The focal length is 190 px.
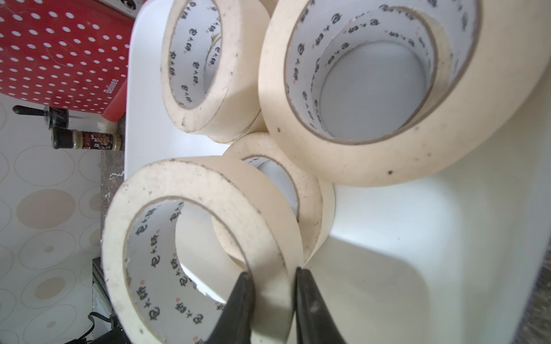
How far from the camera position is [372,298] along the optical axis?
15.4 cm

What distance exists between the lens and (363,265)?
0.16 m

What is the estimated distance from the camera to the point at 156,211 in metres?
0.11

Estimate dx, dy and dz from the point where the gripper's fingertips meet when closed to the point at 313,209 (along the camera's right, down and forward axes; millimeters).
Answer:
(27, -25, 42)

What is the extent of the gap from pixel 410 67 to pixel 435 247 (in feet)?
0.39

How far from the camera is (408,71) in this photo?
13.8 cm

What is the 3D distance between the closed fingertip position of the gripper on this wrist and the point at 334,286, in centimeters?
10.2

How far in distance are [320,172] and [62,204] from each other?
0.79 meters

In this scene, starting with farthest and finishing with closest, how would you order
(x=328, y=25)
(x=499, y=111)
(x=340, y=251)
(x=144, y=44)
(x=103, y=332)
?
(x=103, y=332) → (x=144, y=44) → (x=340, y=251) → (x=328, y=25) → (x=499, y=111)

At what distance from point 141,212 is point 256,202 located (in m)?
0.07

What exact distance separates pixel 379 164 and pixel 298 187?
67 millimetres

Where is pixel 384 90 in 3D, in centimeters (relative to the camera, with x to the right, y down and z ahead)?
(8.4, -5.7, 14.8)

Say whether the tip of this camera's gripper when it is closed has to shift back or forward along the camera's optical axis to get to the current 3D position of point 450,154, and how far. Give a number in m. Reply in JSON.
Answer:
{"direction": "back", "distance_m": 0.024}

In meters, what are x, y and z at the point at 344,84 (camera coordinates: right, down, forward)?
(0.059, -0.068, 0.163)

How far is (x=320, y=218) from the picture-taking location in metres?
0.13

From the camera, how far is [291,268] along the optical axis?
0.08 meters

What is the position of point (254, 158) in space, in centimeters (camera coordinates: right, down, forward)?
(-1.7, -1.0, 16.9)

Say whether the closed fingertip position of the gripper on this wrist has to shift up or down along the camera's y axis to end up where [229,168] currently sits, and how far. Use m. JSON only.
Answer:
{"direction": "up", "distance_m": 0.052}

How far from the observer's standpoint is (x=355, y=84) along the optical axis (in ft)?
0.52

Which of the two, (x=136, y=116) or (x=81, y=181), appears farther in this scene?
(x=81, y=181)

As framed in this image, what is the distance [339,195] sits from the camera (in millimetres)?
167

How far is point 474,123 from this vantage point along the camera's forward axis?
0.222 ft

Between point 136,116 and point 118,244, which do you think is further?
point 136,116

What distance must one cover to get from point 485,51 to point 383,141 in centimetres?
4.0

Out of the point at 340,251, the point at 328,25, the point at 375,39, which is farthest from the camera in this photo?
the point at 340,251

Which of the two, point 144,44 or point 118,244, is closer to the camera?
point 118,244

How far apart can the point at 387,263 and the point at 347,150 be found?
0.11 metres
